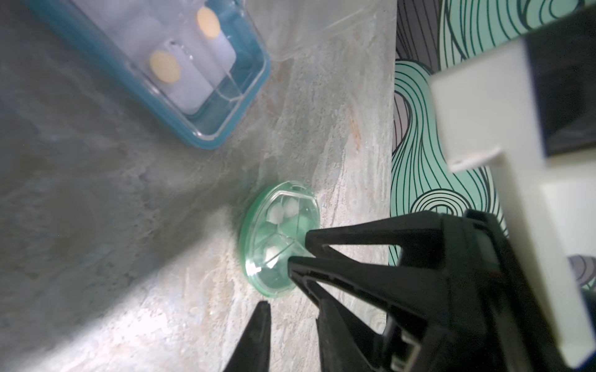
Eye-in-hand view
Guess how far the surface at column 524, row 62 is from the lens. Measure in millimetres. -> 56 mm.
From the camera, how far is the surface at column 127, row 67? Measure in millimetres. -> 75 mm.
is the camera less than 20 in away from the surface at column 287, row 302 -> Yes.
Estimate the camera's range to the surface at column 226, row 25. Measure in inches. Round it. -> 4 in.
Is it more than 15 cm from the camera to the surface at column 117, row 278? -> No.
